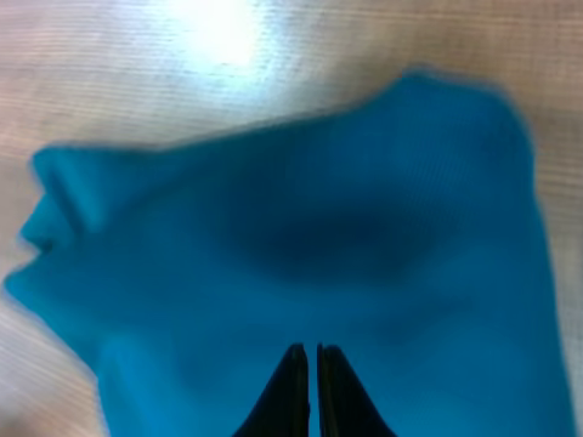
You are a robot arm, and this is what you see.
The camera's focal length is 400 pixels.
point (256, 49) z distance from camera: 16.2 cm.
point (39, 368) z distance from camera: 33.2 cm.
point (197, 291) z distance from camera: 17.8 cm.
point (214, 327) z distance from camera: 18.1 cm.
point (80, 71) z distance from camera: 21.3 cm.
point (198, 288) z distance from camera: 17.7 cm.
